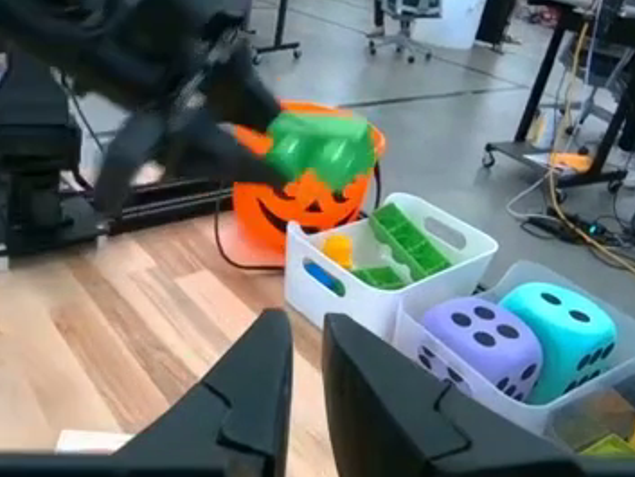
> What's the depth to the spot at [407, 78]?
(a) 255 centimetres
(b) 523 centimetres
b
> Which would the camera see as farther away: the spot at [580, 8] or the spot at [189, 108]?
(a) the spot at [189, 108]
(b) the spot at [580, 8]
b
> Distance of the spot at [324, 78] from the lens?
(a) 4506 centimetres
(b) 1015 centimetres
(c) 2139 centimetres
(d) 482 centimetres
d
